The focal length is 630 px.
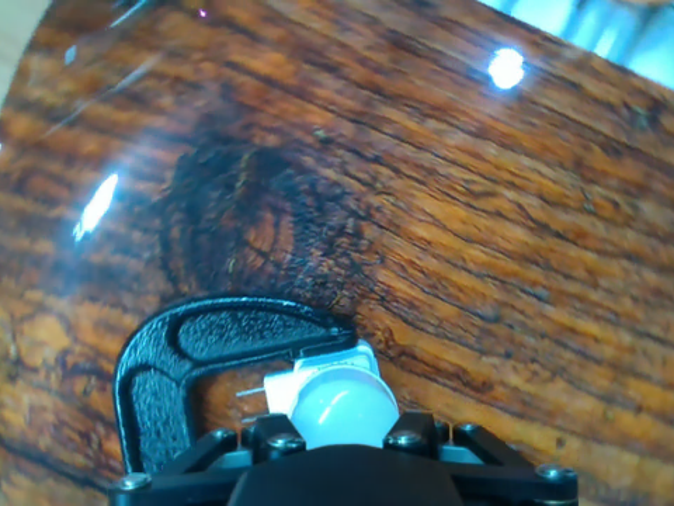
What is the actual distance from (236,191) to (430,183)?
0.369 ft

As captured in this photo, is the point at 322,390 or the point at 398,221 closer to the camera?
the point at 322,390

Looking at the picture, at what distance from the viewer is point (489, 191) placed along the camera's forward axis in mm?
368

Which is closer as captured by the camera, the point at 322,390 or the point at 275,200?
the point at 322,390

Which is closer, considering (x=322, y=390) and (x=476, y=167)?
(x=322, y=390)

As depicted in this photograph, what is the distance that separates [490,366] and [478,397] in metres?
0.020

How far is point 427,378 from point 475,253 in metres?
0.079

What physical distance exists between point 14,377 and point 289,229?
17.7cm

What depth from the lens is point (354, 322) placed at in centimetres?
37.0

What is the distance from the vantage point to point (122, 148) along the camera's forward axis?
364mm

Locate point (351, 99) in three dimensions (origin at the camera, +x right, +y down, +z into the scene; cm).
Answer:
(0.9, -8.9, 36.5)

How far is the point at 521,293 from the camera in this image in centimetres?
37.0

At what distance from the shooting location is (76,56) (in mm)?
348

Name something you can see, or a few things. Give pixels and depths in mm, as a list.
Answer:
- light bulb (343,402): 273 mm
- black clamp (172,378): 357 mm
- white holder (323,371): 288 mm

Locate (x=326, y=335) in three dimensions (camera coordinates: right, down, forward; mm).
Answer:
(-6, 45, 351)

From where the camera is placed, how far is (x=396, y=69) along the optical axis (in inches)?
14.37

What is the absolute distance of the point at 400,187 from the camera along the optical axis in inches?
14.49

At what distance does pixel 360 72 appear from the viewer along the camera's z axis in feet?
1.197
